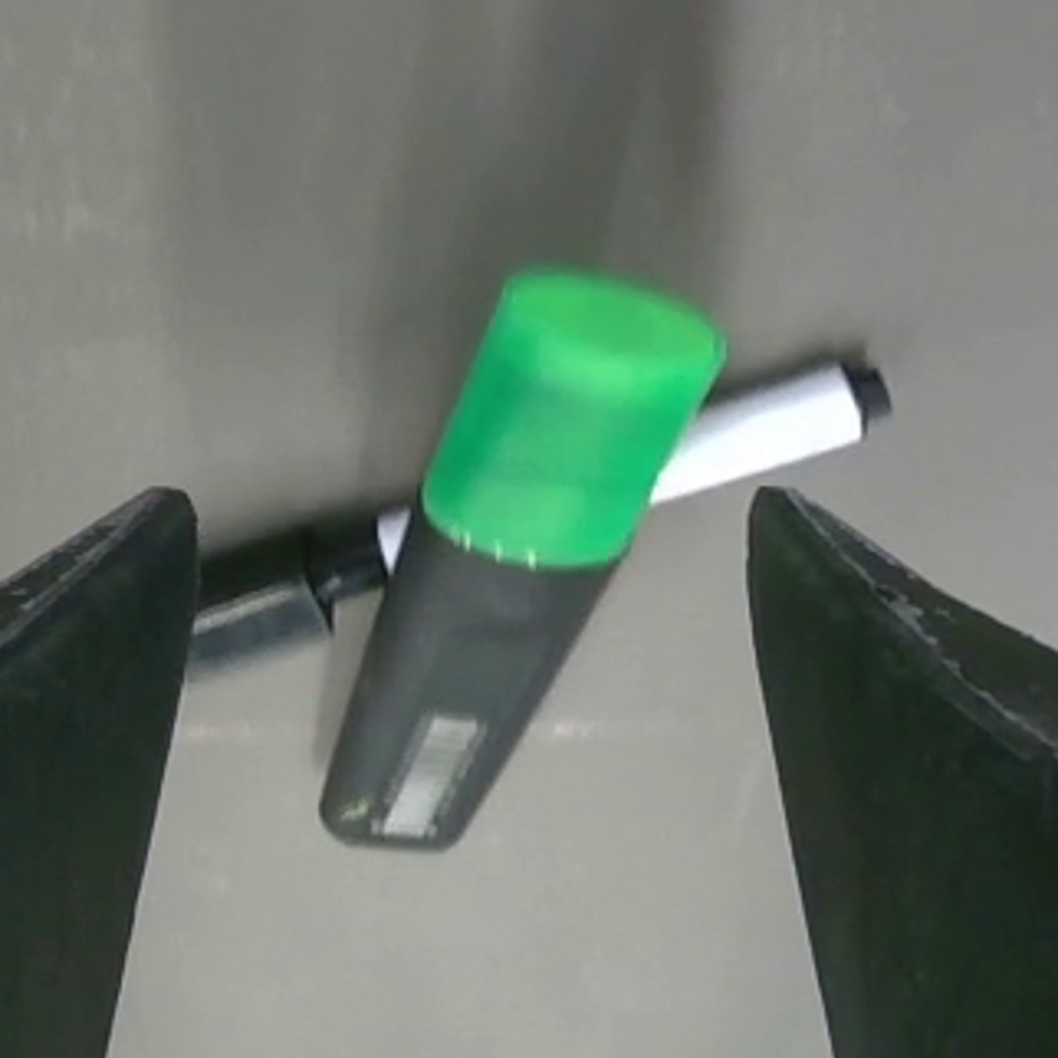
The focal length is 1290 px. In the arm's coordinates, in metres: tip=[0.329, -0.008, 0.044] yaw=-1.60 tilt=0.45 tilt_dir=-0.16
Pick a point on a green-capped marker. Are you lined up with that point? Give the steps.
Green-capped marker: pixel (487, 589)
Where the gripper would land: (469, 507)
Offset right in the image ≈ 0.002 m
Offset up in the image ≈ -0.013 m
Image right, in the arm's axes = (cos(yaw), sin(yaw)) = (cos(-1.60), sin(-1.60)) = (-0.029, -1.000)
Image up, in the arm's axes = (-sin(yaw), cos(yaw)) = (1.000, -0.029)
Move = offset right · image right + offset up · image up = 0.002 · (-0.029, -1.000) + (-0.013) · (1.000, -0.029) = (-0.013, -0.002) m
Target = tip + move = (0.329, -0.008) + (-0.013, -0.002) = (0.316, -0.010) m
Length of the move = √((-0.013)² + (-0.002)²) = 0.013 m
Lined up (within 0.02 m)? 0.013 < 0.02, so yes
